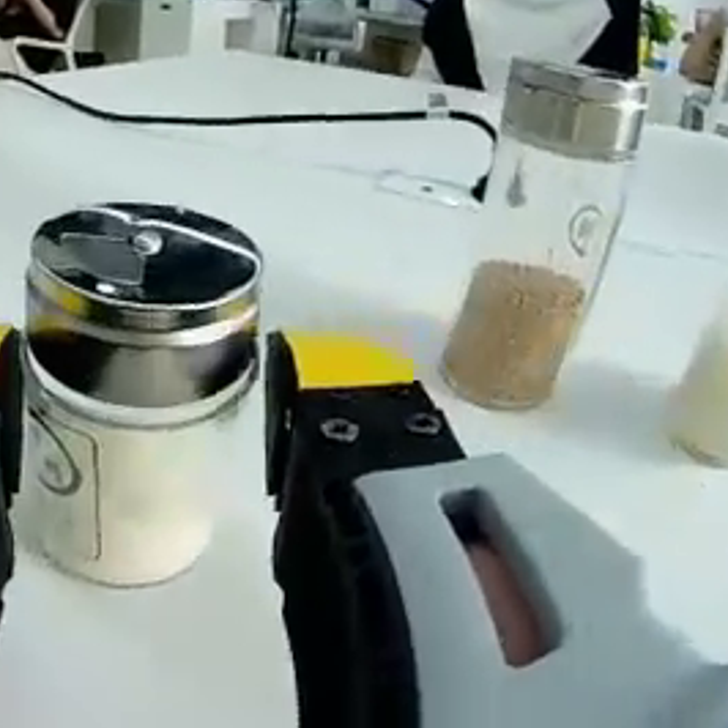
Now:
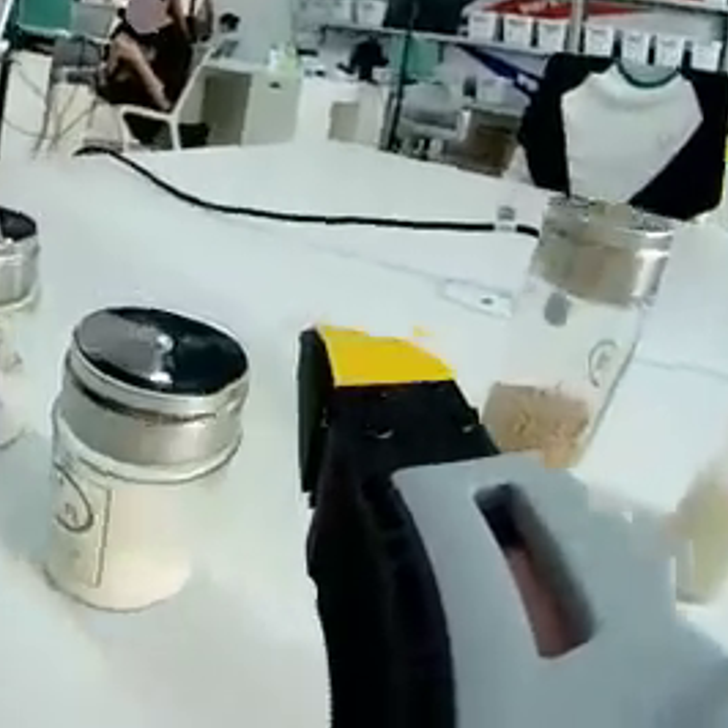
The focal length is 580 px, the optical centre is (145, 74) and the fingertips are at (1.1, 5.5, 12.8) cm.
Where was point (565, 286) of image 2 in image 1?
[541, 144]
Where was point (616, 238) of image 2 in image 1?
[591, 89]
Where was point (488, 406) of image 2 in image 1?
[471, 293]
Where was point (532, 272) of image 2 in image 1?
[504, 133]
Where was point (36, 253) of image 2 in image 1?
out of view
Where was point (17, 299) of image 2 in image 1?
out of view
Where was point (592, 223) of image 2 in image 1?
[563, 74]
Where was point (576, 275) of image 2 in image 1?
[553, 130]
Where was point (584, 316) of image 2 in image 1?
[563, 178]
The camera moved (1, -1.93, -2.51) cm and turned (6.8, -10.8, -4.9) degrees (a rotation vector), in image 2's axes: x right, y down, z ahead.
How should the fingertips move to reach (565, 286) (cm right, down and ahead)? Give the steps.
Match in image 1: (541, 144)
Lens distortion: too large to triangulate
Depth ≈ 14.3 cm
Right of the camera ≈ 13.7 cm
Down from the camera ≈ 6.9 cm
Offset = (right, down, depth) - fingertips = (13.7, 6.9, 14.3) - (1.1, 5.5, 12.8) = (12.6, 1.4, 1.5) cm
Is that point where the fingertips would close? no
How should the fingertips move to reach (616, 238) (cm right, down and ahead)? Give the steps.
Match in image 1: (591, 89)
Lens distortion: too large to triangulate
Depth ≈ 13.2 cm
Right of the camera ≈ 14.9 cm
Down from the camera ≈ 5.2 cm
Offset = (right, down, depth) - fingertips = (14.9, 5.2, 13.2) - (1.1, 5.5, 12.8) = (13.8, -0.3, 0.4) cm
Is that point where the fingertips would close? no
